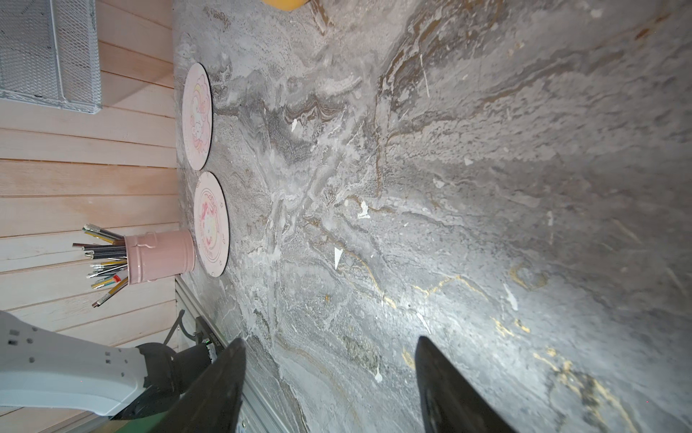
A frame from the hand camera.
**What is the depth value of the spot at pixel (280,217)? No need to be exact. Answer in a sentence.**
The distance from the camera to the spot at pixel (280,217) is 28 cm.

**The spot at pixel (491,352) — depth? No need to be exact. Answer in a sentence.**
The spot at pixel (491,352) has a depth from the camera of 14 cm.

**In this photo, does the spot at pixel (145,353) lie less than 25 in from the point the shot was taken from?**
Yes

